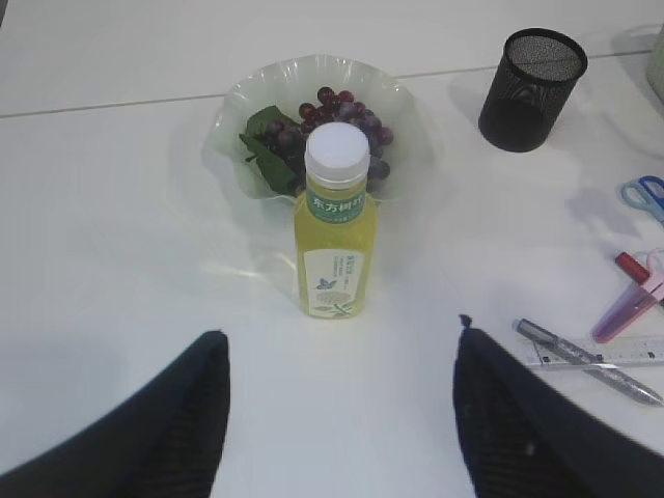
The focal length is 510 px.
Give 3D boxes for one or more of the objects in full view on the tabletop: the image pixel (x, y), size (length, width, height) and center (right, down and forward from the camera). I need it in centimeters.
- yellow tea bottle: [335, 221]; [5.5, 4.8, 20.4]; [0.2, -0.4, 39.2] cm

